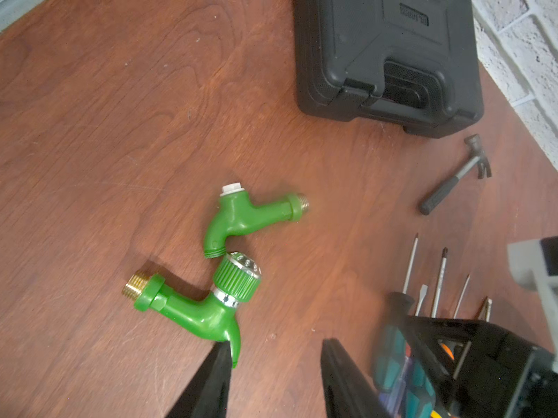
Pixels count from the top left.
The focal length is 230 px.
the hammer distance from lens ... 14 inches.
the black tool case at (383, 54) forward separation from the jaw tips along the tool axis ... 8 inches.
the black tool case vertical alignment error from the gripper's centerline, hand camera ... Up: 4 inches.
